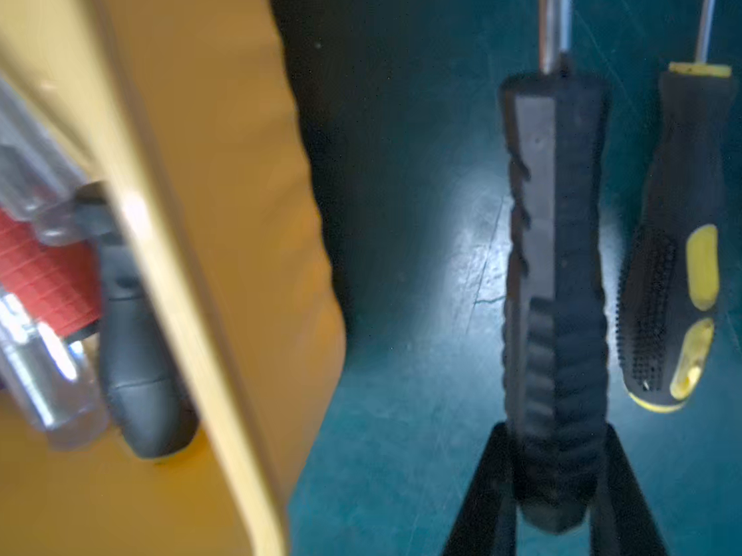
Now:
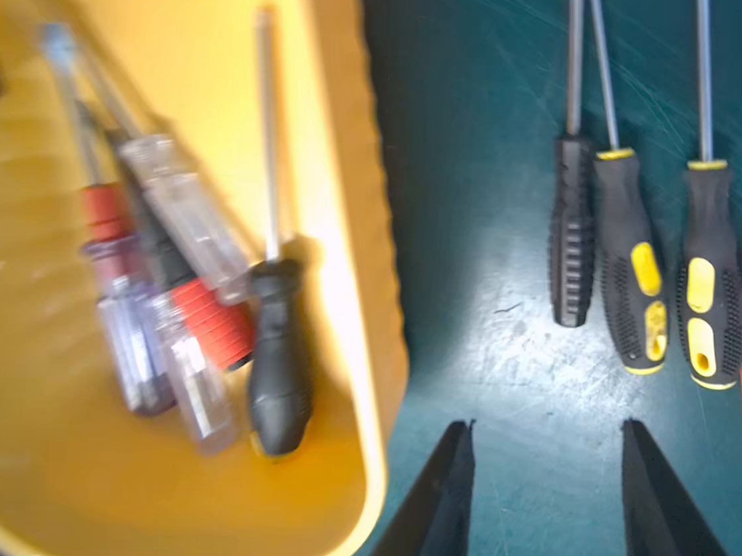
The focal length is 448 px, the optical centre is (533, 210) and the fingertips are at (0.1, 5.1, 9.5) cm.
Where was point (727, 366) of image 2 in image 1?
out of view
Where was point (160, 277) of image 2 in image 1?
out of view
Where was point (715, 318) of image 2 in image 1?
out of view
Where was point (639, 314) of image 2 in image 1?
[675, 331]
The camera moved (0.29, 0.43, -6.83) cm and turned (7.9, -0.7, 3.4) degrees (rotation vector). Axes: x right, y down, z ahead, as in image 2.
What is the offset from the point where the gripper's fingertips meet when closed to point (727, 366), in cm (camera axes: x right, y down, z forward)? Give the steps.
Same point in image 1: out of view, so can't triangulate
Depth by eye ≈ 16.9 cm
Right of the camera ≈ 7.3 cm
Down from the camera ≈ 5.5 cm
From the fingertips = (right, down, depth) - fingertips = (7.3, 5.5, 16.9) - (0.1, 5.1, 9.5) = (7.2, 0.4, 7.4) cm
Between the fingers? no
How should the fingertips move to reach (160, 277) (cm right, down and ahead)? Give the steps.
Same point in image 1: out of view, so can't triangulate
Depth by eye ≈ 19.5 cm
Right of the camera ≈ -16.3 cm
Down from the camera ≈ 2.7 cm
From the fingertips = (right, down, depth) - fingertips = (-16.3, 2.7, 19.5) - (0.1, 5.1, 9.5) = (-16.4, -2.4, 10.0) cm
Between the fingers? no
